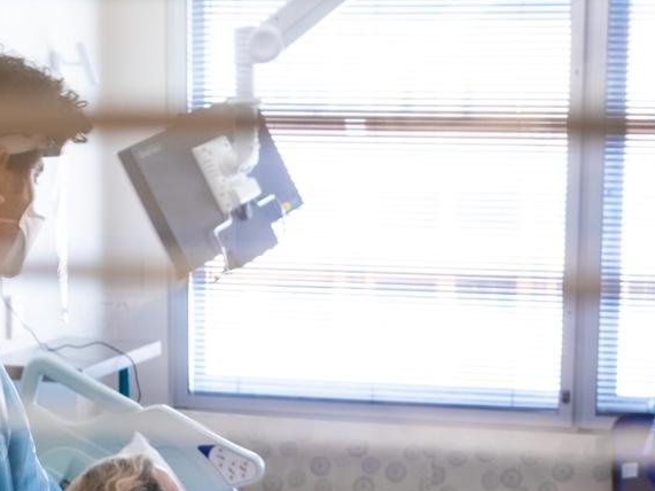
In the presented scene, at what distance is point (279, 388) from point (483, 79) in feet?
3.58

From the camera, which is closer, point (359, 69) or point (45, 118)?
point (45, 118)

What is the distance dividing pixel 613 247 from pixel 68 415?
4.21ft

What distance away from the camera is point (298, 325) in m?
1.27

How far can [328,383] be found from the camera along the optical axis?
5.18 ft

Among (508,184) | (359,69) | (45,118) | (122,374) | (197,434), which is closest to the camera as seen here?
(45,118)

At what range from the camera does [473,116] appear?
53 cm

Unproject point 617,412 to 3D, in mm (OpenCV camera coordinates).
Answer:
(625, 359, 2290)

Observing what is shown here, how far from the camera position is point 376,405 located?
140cm

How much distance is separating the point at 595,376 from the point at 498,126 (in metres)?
1.24

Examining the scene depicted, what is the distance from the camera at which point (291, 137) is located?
560 millimetres

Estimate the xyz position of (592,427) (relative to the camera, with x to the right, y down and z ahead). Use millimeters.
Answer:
(484, 332, 1943)

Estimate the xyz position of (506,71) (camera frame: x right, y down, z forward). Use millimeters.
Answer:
(321, -311, 1931)

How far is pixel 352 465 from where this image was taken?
2359 millimetres

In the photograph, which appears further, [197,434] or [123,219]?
[197,434]

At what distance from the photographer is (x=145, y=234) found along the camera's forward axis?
3.22 feet

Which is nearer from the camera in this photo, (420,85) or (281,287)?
(281,287)

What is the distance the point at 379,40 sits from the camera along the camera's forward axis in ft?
7.14

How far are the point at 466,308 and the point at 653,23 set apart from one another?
1.03 metres

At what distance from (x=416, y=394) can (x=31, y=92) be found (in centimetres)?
98

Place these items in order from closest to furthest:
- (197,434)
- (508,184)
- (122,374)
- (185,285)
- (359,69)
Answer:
(185,285) → (359,69) → (508,184) → (197,434) → (122,374)

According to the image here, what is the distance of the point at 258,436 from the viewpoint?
5.86ft

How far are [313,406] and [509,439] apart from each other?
682 millimetres
